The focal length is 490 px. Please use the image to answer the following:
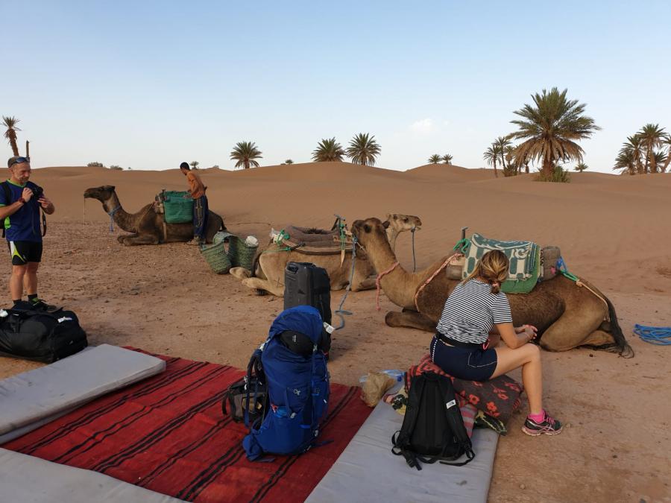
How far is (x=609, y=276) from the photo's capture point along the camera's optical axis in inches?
409

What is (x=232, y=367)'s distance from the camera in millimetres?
4805

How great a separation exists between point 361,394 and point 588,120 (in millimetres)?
35316

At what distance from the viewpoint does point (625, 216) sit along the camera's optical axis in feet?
59.4

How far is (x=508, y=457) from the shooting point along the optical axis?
3.34m

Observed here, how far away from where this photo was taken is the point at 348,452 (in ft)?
10.4

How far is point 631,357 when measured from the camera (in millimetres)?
5211

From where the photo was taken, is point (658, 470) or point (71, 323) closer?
point (658, 470)

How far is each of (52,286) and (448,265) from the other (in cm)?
654

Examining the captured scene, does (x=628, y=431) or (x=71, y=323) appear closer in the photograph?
(x=628, y=431)

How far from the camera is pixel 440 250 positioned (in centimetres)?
1386

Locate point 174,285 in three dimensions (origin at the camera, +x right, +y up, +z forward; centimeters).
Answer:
(-281, -60, 862)

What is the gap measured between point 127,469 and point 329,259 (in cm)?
512

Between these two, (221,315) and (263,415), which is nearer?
(263,415)

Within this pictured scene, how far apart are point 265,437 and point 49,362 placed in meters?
2.72

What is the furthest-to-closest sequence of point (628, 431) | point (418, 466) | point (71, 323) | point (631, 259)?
point (631, 259), point (71, 323), point (628, 431), point (418, 466)

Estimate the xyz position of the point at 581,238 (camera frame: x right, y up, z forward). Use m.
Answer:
(7.41, 0.40, 14.85)

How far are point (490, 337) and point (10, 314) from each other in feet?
15.3

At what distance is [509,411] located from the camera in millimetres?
3523

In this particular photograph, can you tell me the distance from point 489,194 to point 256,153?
40747 millimetres

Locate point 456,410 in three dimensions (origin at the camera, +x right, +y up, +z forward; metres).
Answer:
(0.78, -1.03, 3.19)

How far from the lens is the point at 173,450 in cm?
337

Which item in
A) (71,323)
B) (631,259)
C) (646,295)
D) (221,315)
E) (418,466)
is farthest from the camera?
(631,259)
